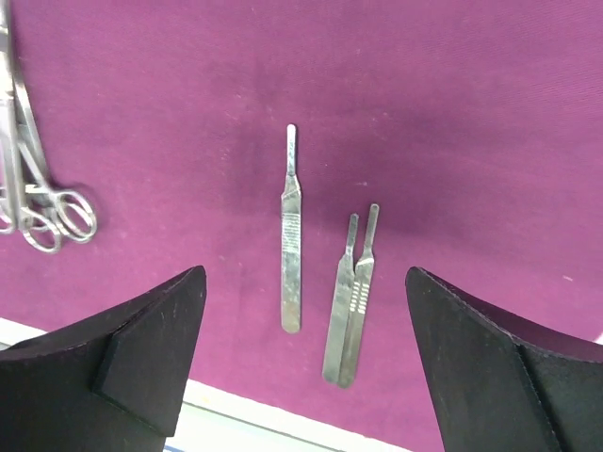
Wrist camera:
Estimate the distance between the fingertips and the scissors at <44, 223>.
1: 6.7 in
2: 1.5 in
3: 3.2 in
1: 6.7 in
